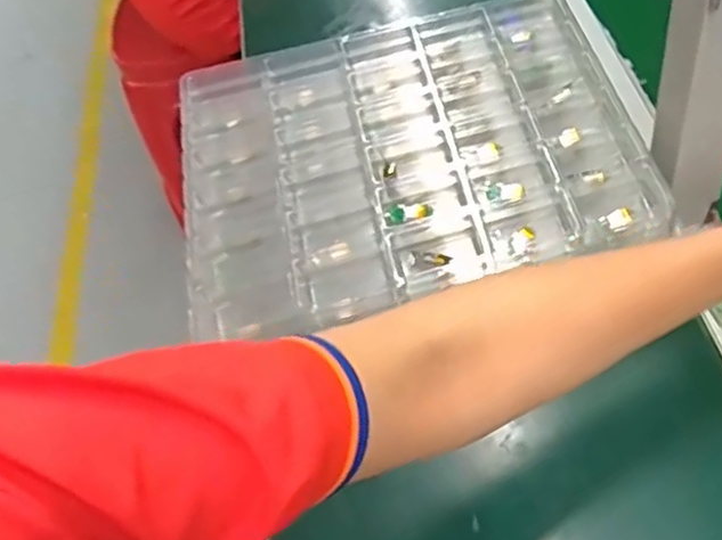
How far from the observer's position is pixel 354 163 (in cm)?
50.2

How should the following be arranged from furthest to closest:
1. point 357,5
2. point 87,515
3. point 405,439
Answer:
point 357,5
point 405,439
point 87,515

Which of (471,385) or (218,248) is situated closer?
(471,385)

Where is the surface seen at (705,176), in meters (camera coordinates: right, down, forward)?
(0.236, -0.065, 0.465)

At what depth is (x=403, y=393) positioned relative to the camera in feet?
1.030

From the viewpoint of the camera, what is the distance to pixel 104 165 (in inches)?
56.60

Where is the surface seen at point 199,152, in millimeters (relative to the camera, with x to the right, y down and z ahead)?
(-105, -81, 524)

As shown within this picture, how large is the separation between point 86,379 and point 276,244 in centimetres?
23.2

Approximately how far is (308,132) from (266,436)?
1.023 ft

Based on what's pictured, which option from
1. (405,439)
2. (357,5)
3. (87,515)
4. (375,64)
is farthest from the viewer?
(357,5)

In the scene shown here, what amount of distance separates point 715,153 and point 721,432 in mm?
181

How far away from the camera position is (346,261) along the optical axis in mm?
473

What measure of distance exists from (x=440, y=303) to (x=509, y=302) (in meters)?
0.033

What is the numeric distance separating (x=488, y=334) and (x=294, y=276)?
0.161 meters

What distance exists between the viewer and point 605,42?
0.631 meters

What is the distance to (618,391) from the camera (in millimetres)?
506

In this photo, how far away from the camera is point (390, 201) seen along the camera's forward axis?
1.560ft

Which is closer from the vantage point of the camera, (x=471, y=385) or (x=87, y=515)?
(x=87, y=515)

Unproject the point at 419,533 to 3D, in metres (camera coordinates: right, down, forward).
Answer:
(0.037, 0.157, 0.449)

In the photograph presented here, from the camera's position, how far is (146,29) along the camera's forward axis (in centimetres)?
122.9

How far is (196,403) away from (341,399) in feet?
0.165

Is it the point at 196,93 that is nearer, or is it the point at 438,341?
the point at 438,341

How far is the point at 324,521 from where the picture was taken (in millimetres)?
457
